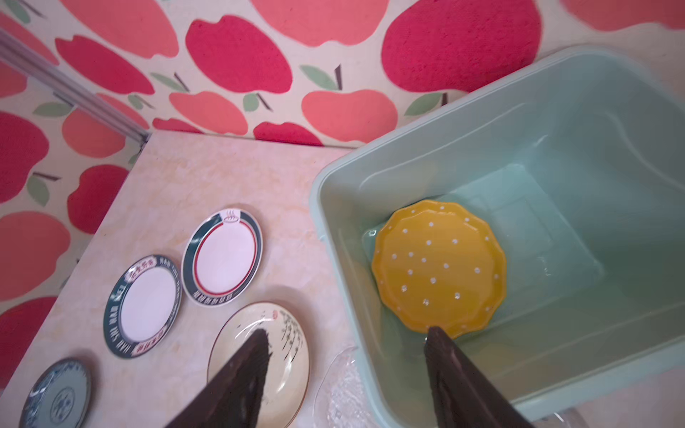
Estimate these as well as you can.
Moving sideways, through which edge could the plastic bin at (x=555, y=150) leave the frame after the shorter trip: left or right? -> right
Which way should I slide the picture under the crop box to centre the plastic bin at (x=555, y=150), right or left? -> left
